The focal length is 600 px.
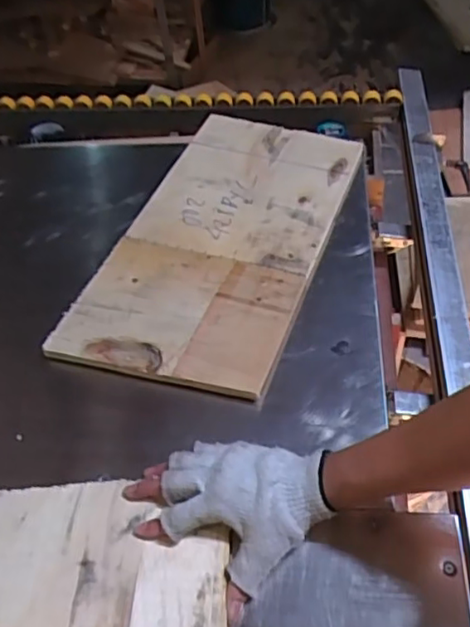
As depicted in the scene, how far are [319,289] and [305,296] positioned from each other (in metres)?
0.02

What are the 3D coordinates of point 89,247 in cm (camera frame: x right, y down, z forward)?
(-19.6, -8.9, 82.0)

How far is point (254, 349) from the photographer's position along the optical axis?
64.7 centimetres

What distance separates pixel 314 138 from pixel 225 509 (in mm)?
581

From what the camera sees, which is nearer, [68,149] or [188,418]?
[188,418]

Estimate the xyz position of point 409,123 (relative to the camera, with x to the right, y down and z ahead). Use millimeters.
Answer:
(262, -286, 903)

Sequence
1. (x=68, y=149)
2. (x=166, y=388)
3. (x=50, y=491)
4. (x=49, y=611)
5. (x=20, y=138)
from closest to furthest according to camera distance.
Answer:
(x=49, y=611) < (x=50, y=491) < (x=166, y=388) < (x=68, y=149) < (x=20, y=138)

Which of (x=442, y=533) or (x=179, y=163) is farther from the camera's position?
(x=179, y=163)

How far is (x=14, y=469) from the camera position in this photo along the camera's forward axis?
611 mm

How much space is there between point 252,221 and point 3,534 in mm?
462

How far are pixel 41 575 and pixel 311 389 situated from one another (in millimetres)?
311

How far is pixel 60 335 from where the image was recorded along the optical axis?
691 mm

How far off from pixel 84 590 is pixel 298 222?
0.48 m

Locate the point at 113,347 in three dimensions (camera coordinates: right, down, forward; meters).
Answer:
(-0.135, 0.038, 0.672)

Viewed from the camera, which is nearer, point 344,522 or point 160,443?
point 344,522

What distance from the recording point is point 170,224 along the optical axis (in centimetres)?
80.0

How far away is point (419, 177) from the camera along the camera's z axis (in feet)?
2.72

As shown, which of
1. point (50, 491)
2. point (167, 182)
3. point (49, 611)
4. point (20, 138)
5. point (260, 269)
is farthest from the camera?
point (20, 138)

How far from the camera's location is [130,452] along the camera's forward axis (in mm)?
615

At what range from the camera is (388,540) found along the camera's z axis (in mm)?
525

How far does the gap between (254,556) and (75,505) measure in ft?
0.58

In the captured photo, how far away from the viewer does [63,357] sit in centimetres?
68.5

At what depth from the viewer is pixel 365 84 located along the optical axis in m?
2.15
